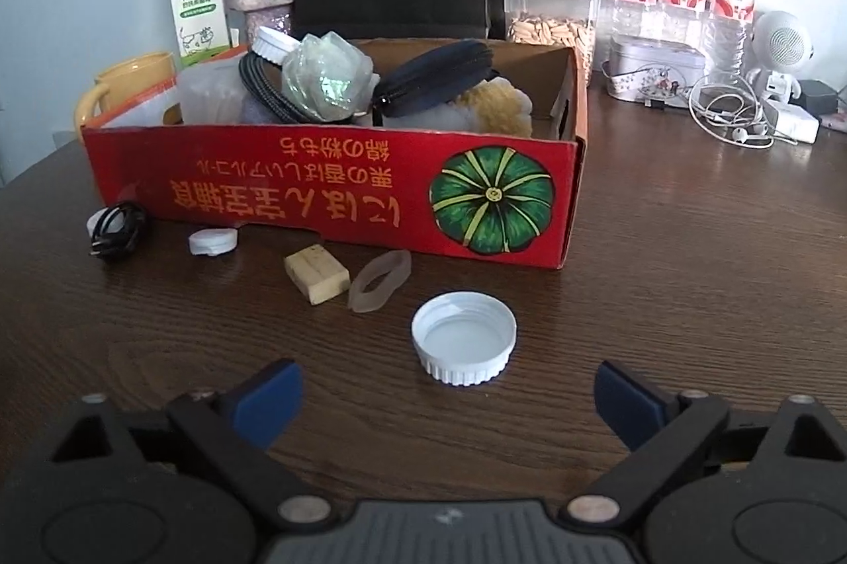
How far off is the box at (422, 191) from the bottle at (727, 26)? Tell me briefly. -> approx 49.6 cm
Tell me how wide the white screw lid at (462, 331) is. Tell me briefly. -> Looks like 4.0 cm.
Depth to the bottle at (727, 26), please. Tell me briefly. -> 48.8 cm, roughly.
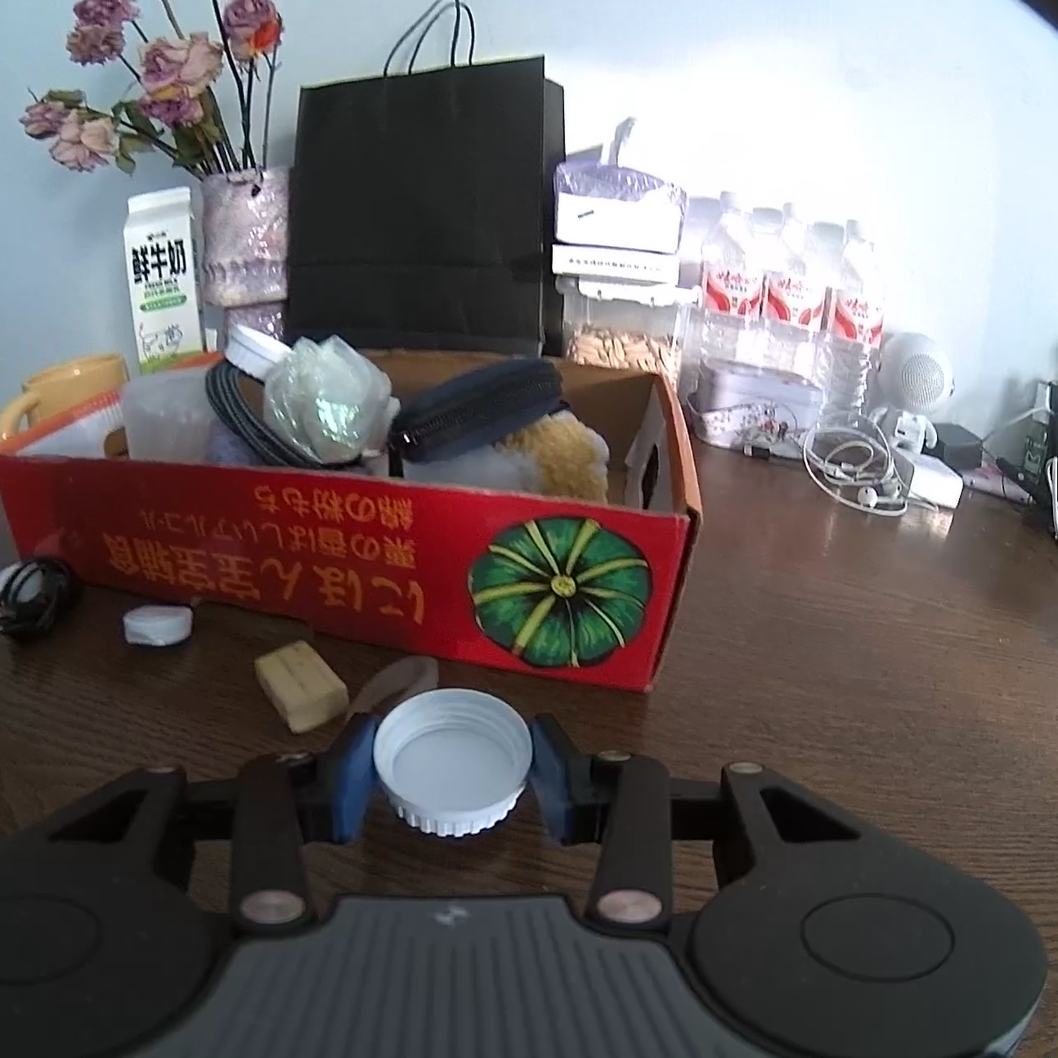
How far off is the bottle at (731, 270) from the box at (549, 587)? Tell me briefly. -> approx 44.8 cm
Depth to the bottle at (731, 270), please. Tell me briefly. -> 45.8 cm, roughly.
